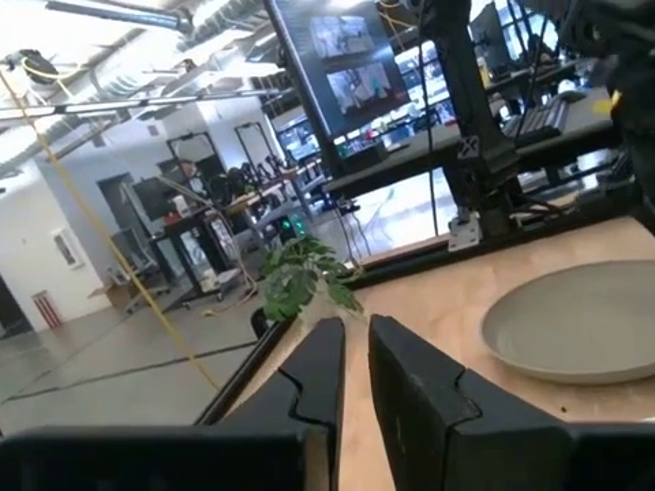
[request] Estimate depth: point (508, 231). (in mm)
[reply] 690 millimeters
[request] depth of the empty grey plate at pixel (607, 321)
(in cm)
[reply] 41.5 centimeters
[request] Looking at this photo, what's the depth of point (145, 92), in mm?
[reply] 4386 millimeters
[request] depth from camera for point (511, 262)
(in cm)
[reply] 62.9 centimeters
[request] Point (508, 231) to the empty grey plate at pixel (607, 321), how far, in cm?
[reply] 29.0 centimeters
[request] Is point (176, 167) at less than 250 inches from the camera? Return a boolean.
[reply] true
